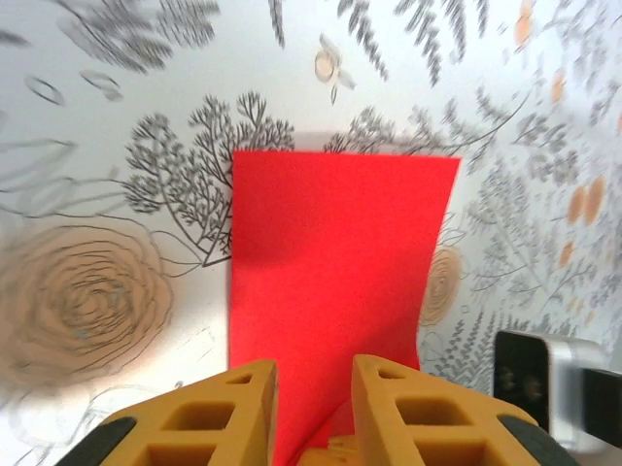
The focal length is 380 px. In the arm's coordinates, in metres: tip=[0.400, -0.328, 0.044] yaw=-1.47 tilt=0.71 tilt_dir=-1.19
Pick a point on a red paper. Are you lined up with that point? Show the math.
Red paper: pixel (335, 230)
Spot straight below the gripper: (248, 327)
Offset right in the picture ≈ 0.034 m
Offset up in the picture ≈ 0.026 m
Picture right, in the arm's axes = (cos(yaw), sin(yaw)) = (cos(-1.47), sin(-1.47)) = (0.101, -0.995)
Picture up, in the arm's axes = (-sin(yaw), cos(yaw)) = (0.995, 0.101)
Move = offset right * picture right + offset up * picture up = 0.034 * (0.101, -0.995) + 0.026 * (0.995, 0.101) = (0.029, -0.031) m
Target = tip + move = (0.400, -0.328) + (0.029, -0.031) = (0.429, -0.359) m
Length of the move = sqrt(0.029^2 + (-0.031)^2) = 0.042 m
Lined up (within 0.02 m)? 0.042 >= 0.02, so no
